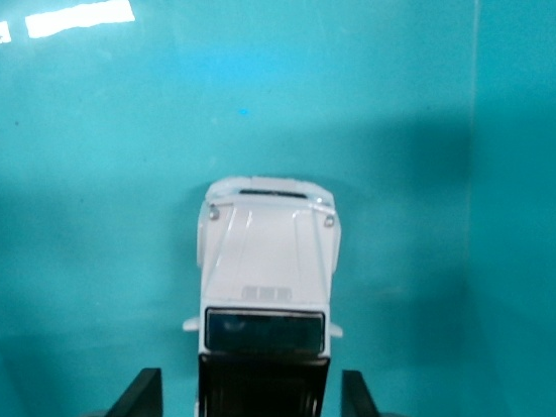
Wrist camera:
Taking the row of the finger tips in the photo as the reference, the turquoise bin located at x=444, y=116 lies above it.
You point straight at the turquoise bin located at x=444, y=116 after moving 7.5 centimetres right and 11.0 centimetres up.
